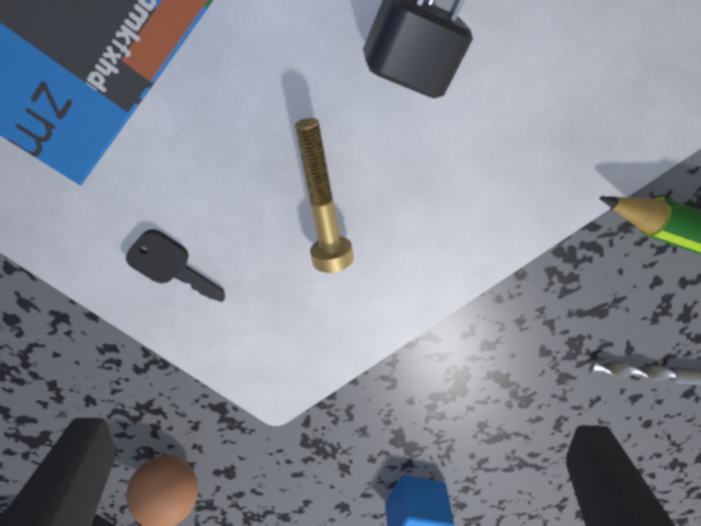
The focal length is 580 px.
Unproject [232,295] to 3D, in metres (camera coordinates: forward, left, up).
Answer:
(0.282, 0.057, -0.016)

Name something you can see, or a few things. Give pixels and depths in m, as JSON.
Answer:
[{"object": "block", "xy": [418, 503], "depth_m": 0.357}, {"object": "plug", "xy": [417, 45], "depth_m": 0.191}, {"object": "bolt", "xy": [329, 243], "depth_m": 0.251}, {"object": "ball", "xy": [162, 491], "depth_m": 0.319}, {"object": "key", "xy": [169, 263], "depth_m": 0.265}]

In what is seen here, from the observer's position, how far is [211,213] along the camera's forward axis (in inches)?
10.07

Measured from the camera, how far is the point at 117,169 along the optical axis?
9.51 inches

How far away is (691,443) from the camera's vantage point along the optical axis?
36.8 cm

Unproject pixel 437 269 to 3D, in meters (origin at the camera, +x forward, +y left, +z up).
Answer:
(0.279, -0.042, -0.003)

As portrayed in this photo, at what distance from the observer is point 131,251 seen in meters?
0.261

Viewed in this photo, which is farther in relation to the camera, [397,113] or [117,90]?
[397,113]

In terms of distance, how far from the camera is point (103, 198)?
0.249 metres

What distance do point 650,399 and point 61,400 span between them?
337 millimetres

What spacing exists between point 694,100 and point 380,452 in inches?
9.90

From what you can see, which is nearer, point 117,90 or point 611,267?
point 117,90

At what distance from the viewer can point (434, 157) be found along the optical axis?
246mm

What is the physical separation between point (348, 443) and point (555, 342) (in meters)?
0.136

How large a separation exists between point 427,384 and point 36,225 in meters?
0.212

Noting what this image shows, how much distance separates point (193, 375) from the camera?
312 mm

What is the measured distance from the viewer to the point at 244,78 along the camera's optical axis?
0.223 m

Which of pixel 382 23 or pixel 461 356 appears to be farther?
pixel 461 356
